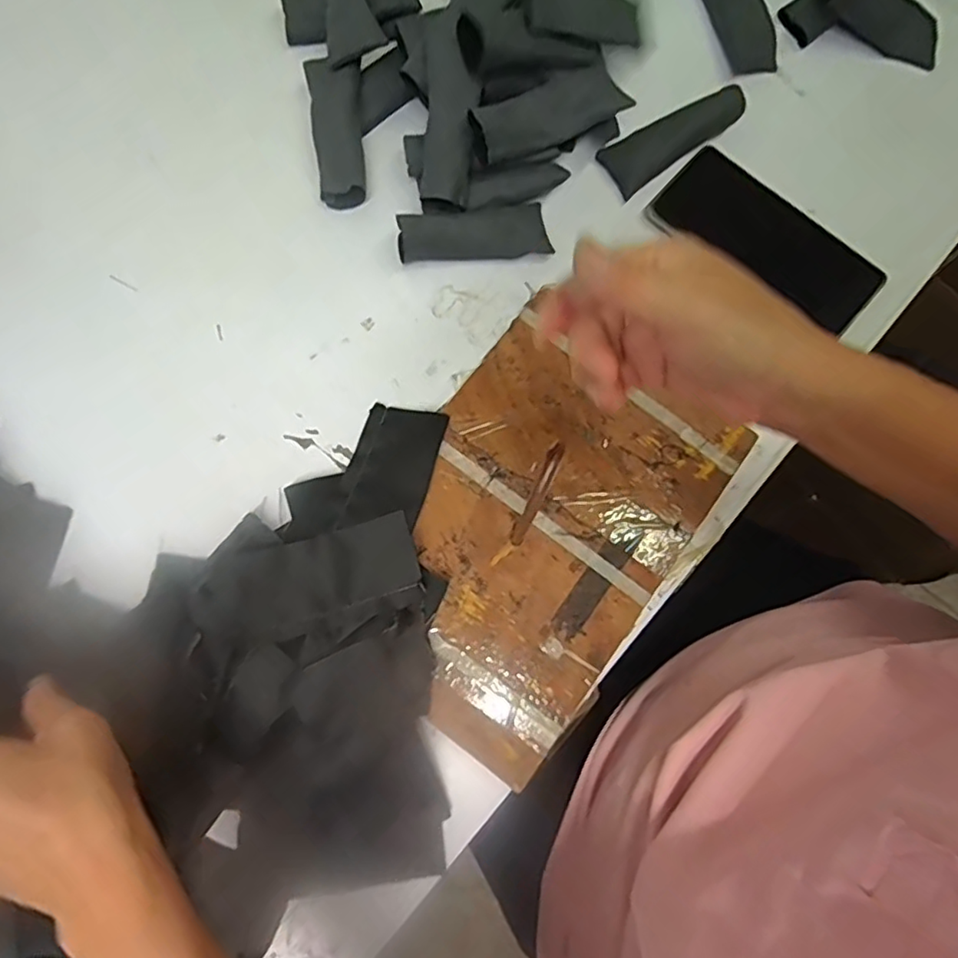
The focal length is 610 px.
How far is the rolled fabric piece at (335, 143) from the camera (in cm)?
42.9
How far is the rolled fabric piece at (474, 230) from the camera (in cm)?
42.5
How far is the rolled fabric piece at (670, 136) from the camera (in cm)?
44.0
